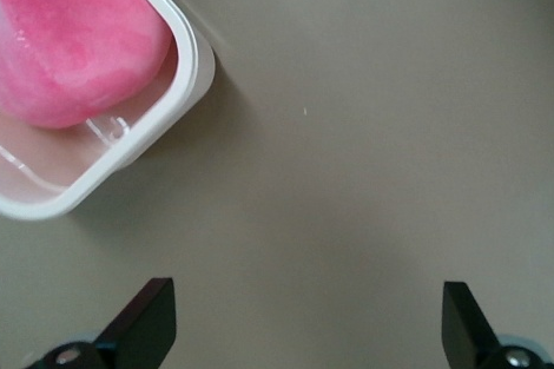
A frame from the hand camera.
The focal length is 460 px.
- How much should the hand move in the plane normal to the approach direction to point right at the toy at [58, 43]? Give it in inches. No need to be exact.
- left 9 in and up 4 in
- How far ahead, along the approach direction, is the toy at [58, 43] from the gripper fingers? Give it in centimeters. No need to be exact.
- around 24 cm
